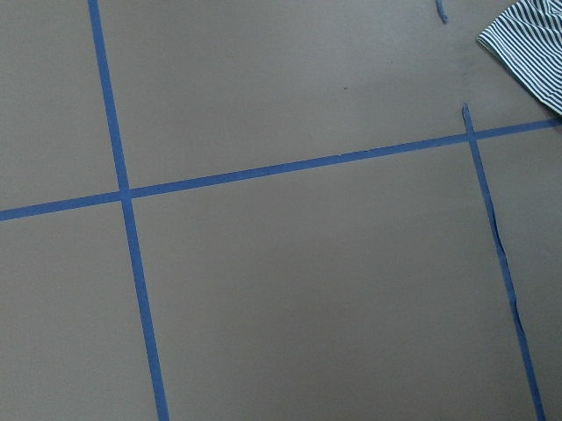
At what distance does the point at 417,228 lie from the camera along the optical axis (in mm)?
465

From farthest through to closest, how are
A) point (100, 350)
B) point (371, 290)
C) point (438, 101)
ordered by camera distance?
point (438, 101), point (371, 290), point (100, 350)

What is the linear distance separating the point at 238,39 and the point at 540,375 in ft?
1.693

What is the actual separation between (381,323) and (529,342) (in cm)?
18.3

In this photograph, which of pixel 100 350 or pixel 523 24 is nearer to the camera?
pixel 100 350

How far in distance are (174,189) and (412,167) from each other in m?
0.269

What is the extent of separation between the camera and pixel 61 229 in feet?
1.328

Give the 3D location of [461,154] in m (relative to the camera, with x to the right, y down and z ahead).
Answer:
(0.213, -0.069, 0.484)

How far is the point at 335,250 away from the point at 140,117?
25.2 cm

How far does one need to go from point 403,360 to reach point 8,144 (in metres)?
0.468

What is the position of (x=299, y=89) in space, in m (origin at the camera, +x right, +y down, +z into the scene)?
(0.020, -0.140, 0.461)

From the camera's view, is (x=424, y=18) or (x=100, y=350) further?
(x=424, y=18)

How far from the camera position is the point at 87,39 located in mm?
430

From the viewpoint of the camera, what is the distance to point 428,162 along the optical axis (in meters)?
0.477

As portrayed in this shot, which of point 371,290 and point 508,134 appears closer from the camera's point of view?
point 371,290

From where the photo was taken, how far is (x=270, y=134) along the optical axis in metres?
0.450

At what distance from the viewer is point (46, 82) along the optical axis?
41.8cm

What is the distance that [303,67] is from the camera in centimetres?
46.5

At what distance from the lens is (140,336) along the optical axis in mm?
405

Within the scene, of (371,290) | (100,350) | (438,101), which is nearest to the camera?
(100,350)

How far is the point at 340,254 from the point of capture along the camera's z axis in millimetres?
447

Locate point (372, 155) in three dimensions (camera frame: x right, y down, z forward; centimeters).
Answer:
(10.4, -6.5, 46.6)

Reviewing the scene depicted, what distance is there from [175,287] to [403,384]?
0.266m
